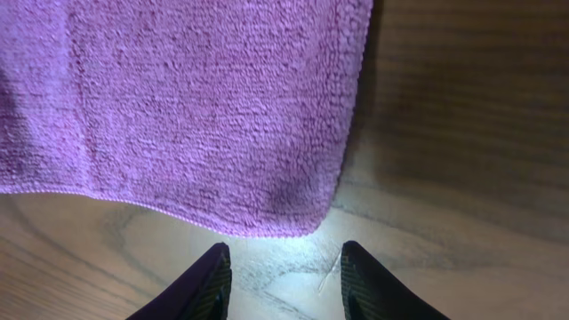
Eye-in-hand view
What's the lateral misalignment of the mauve cloth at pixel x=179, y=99 relative to the jaws?
(1) left: 4 centimeters
(2) right: 4 centimeters
1

How far must the end effector move forward until its tips are level with the mauve cloth?
(1) 4 centimeters
(2) 3 centimeters
1

Find the gripper-frame vertical offset from the pointing axis to the mauve cloth.
(1) up: 4 centimeters
(2) down: 4 centimeters
1

